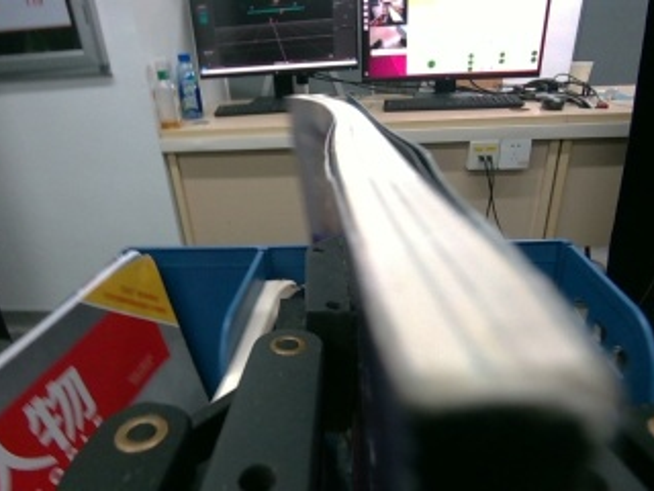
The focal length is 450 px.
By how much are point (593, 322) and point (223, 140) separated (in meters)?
1.262

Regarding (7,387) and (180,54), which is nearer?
(7,387)

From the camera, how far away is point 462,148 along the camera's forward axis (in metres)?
1.313

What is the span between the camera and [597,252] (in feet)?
4.706

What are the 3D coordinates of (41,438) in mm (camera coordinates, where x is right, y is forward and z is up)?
(-117, 179, -79)

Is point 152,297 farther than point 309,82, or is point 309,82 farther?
point 309,82

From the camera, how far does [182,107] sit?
143.8cm

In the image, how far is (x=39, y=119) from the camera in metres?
1.343

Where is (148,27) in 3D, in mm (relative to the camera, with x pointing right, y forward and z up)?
(-527, 1290, 642)

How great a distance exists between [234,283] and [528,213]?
1.328m

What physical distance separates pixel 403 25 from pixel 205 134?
777mm

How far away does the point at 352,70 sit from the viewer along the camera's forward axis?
5.499ft

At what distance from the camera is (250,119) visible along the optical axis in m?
1.440

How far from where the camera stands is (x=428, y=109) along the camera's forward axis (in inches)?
55.88

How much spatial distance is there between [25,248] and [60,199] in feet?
0.856

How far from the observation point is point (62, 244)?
1528 millimetres

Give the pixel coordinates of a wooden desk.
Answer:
(399, 131)

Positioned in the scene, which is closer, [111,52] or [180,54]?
[111,52]
